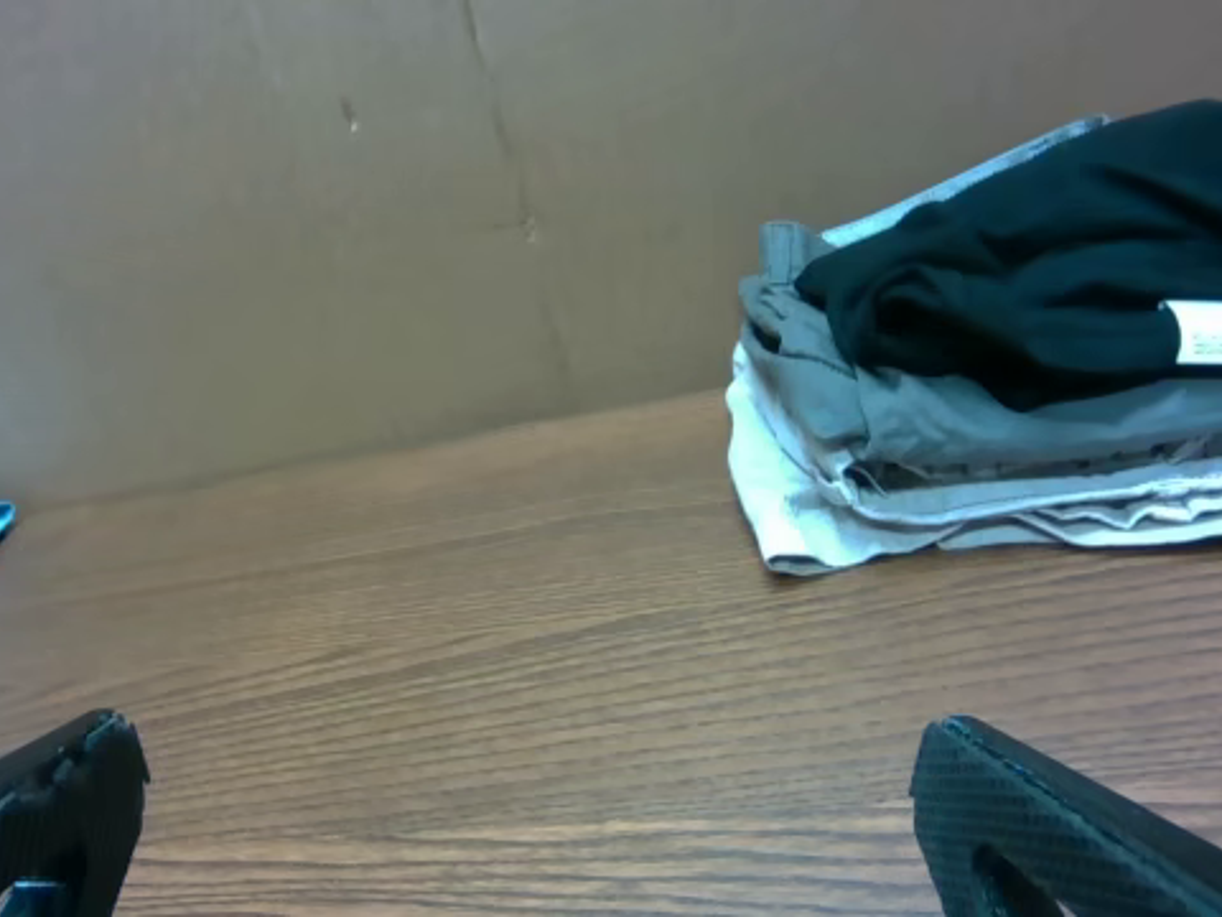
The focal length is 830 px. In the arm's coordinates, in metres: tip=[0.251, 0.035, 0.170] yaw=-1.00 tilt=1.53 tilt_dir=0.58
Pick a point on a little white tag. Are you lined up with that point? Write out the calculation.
Little white tag: pixel (1215, 332)
Spot straight below the gripper: below the picture
Gap right in the picture ≈ 0.271 m
Gap up in the picture ≈ 0.265 m
Picture right, in the arm's axes = (cos(yaw), sin(yaw)) = (cos(-1.00), sin(-1.00)) = (0.540, -0.841)
Picture up, in the arm's axes = (-sin(yaw), cos(yaw)) = (0.841, 0.540)
Move = gap right × picture right + gap up × picture up = 0.271 × (0.540, -0.841) + 0.265 × (0.841, 0.540) = (0.369, -0.085) m
New position = tip + move = (0.251, 0.035) + (0.369, -0.085) = (0.620, -0.050) m
Length of the move = √(0.369² + (-0.085)²) = 0.379 m
Lined up (within 0.02 m)? 0.379 ≥ 0.02, so no
